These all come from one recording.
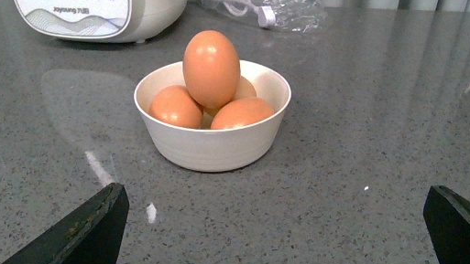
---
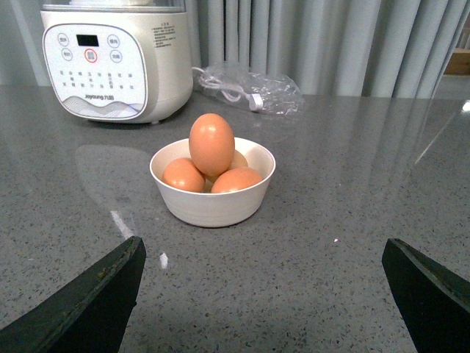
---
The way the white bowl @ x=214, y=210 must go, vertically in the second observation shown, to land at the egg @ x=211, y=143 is up.
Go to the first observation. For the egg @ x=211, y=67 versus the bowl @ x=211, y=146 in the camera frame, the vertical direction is up.
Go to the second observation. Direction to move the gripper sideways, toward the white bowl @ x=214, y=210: left.
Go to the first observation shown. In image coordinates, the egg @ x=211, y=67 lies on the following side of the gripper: left.
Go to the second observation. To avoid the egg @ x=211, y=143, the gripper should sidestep right.
